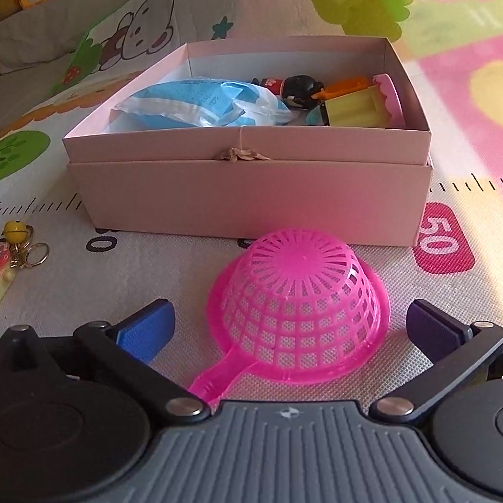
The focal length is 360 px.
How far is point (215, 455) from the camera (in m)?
0.045
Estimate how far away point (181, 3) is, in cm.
56.8
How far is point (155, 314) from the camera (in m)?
0.110
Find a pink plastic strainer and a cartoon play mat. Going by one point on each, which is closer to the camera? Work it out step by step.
Pink plastic strainer: pixel (299, 315), depth ≈ 11.0 cm
Cartoon play mat: pixel (500, 267), depth ≈ 16.8 cm
Compare the depths: 11.0 < 16.8
Answer: pink plastic strainer
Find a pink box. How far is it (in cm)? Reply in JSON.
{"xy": [247, 191], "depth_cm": 17.4}
